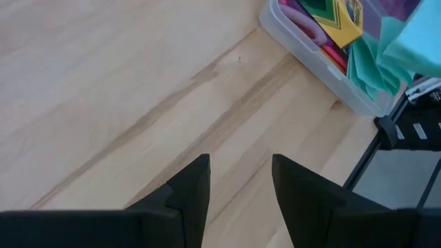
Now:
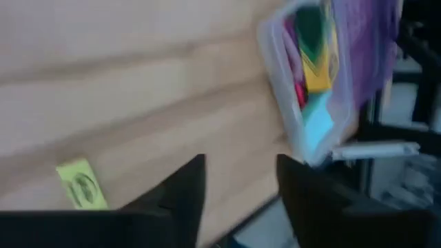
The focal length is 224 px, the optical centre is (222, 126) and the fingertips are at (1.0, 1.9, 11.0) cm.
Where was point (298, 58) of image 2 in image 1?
[313, 23]
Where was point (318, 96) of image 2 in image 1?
[351, 45]
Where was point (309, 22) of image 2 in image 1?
out of view
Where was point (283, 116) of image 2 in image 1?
[327, 85]
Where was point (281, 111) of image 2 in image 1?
[323, 81]
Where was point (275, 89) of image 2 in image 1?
[305, 63]
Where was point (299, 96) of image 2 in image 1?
[334, 57]
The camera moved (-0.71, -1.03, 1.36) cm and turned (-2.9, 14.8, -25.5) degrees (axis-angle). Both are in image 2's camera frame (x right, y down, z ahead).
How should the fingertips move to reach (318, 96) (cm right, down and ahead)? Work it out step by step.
Match in image 1: (351, 45)
Lens distortion: small, but the point shifts too little to triangulate reliably
Depth by eye ~ 30.4 cm
Right of the camera ~ 13.2 cm
Down from the camera ~ -4.1 cm
From the fingertips = (right, down, depth) - fingertips = (13.2, -4.1, 30.4) - (1.0, 1.9, 11.0) = (12.2, -6.0, 19.4) cm
Between the fingers? no
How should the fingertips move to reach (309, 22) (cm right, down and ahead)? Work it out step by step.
Match in image 1: out of view, so can't triangulate
Depth by eye ~ 24.5 cm
Right of the camera ~ 9.6 cm
Down from the camera ~ -11.5 cm
From the fingertips = (right, down, depth) - fingertips = (9.6, -11.5, 24.5) - (1.0, 1.9, 11.0) = (8.6, -13.4, 13.5) cm
Between the fingers? no
